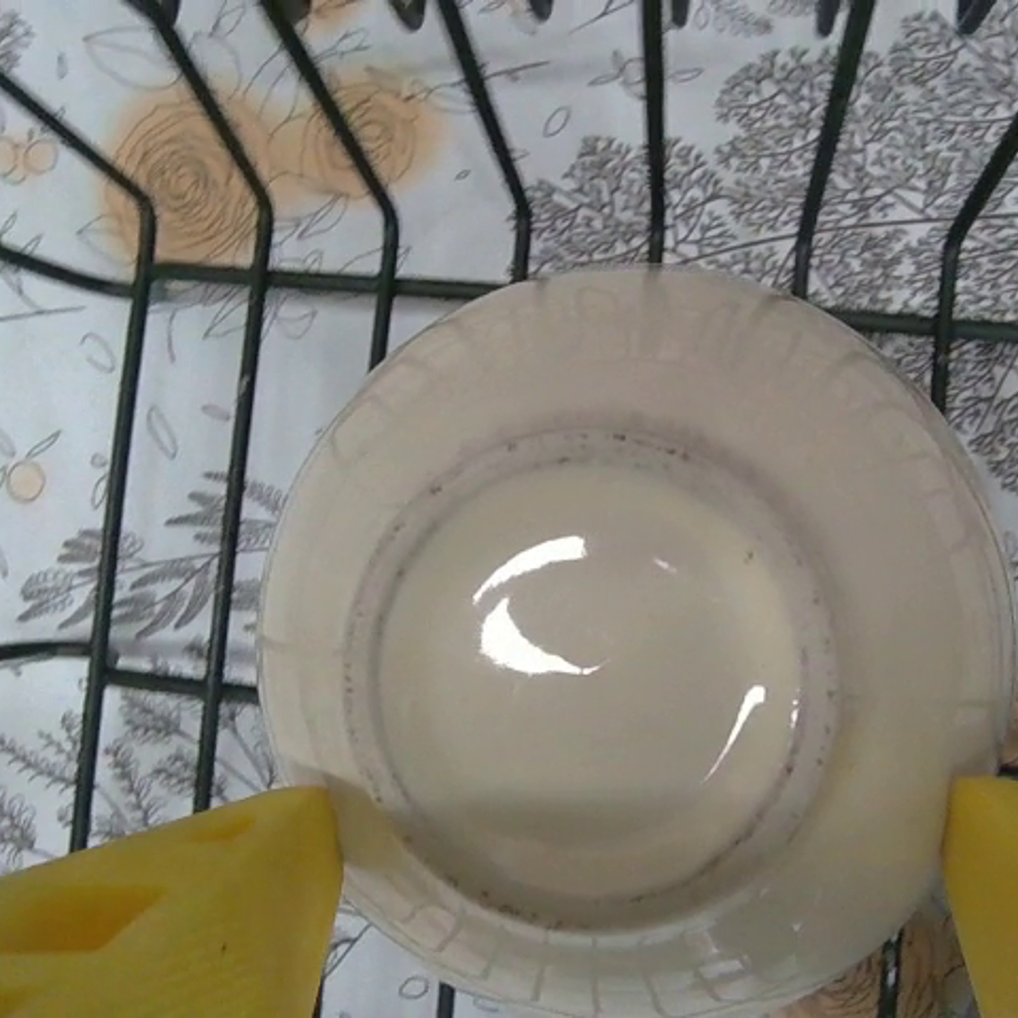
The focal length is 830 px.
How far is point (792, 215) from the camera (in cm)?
17.3
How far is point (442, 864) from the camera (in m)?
0.089
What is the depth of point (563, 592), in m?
0.088
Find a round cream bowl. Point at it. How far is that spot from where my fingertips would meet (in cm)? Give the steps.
Where the fingertips would meet: pixel (642, 823), depth ≈ 9.3 cm
Round cream bowl: pixel (637, 630), depth ≈ 8.7 cm
Forward = object depth - fingertip depth = 8.7 - 9.3 = -0.6 cm
Right of the fingertips ≈ -0.1 cm
Down from the fingertips ≈ -2.3 cm
Total distance = √(forward² + right² + down²) = √((-0.6)² + (-0.1)² + (-2.3)²) = 2.4 cm
